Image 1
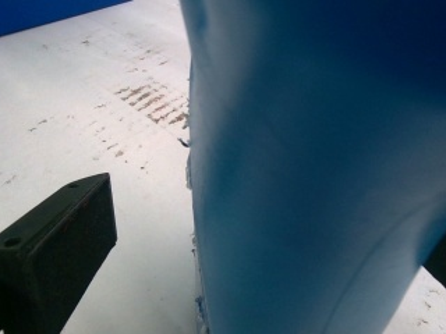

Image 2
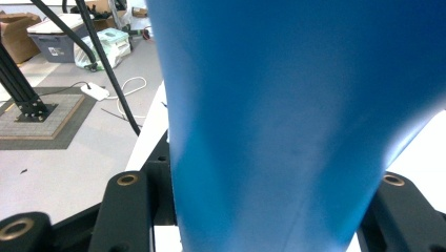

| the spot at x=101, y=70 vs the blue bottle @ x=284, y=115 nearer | The blue bottle @ x=284, y=115 |
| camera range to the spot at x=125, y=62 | 78.2 in |
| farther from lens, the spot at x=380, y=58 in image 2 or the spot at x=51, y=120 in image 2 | The spot at x=51, y=120 in image 2 |
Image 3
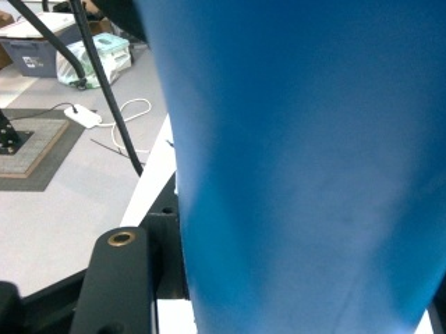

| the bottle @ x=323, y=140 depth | 1.7 in |
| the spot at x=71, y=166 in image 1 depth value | 8.0 in |
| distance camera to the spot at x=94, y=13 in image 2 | 89.4 in |
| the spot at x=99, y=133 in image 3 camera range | 64.8 in |
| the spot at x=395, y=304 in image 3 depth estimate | 2.5 in |
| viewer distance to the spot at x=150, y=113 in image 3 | 68.2 in |
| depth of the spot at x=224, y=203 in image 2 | 2.4 in |
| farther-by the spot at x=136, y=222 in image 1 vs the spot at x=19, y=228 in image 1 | 4.3 in |
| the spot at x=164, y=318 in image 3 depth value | 10.4 in |
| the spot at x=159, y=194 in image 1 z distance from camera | 7.4 in |
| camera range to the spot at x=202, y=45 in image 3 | 1.6 in |
